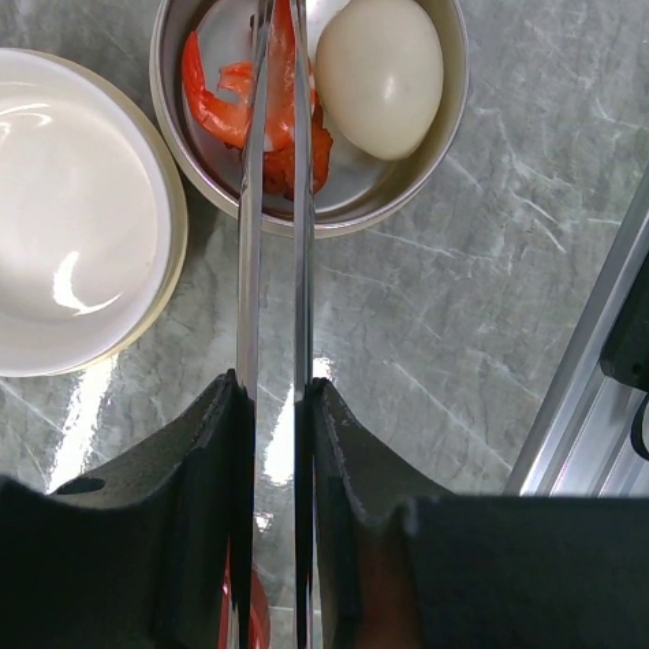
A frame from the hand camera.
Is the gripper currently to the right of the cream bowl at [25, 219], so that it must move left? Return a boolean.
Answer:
True
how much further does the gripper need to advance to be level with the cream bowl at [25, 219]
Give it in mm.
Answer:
90 millimetres
